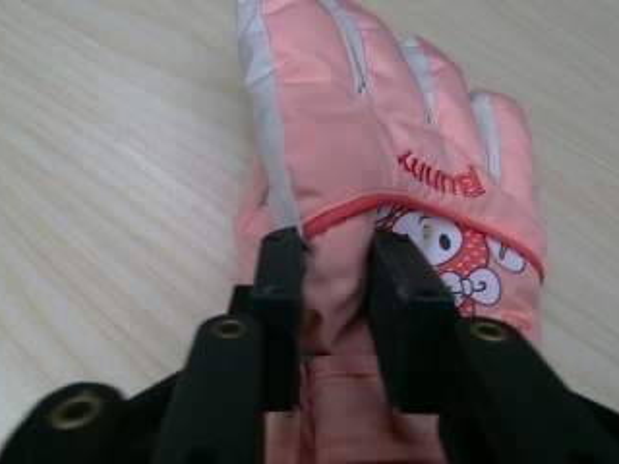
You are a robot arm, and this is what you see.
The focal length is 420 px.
Going by depth from the camera, is the spot at (109, 35) the nearer one relative to the spot at (72, 267)? Return a boolean. false
What is the depth value of the spot at (610, 254) (centimeters)? A rough figure will do. Answer in a sentence. Seen from the camera, the spot at (610, 254) lies at a depth of 16 centimeters.
Which sits closer to the camera, the spot at (256, 347) or the spot at (33, 345), in this frame? Answer in a sentence. Of the spot at (256, 347) and the spot at (33, 345), the lower depth value goes to the spot at (256, 347).
Please report the distance between the lens and the spot at (281, 203). (in centimeters) A rough figure will do. Answer in a sentence. From the viewpoint of this photo, the spot at (281, 203) is 9 centimeters away.
Could you tell me how far apart the spot at (256, 347) and the spot at (109, 35) really are (centimeters)? A rough figure will do. Answer in a sentence. Taking depth into account, the spot at (256, 347) and the spot at (109, 35) are 17 centimeters apart.
Distance from camera to the spot at (304, 157): does it exceed 20 centimeters? Return a boolean. false
Give me the direct distance from the spot at (72, 267) to the spot at (281, 203). (in centimeters) A rough figure will do. Reply in plain English. Straight-line distance, the spot at (72, 267) to the spot at (281, 203): 8 centimeters.
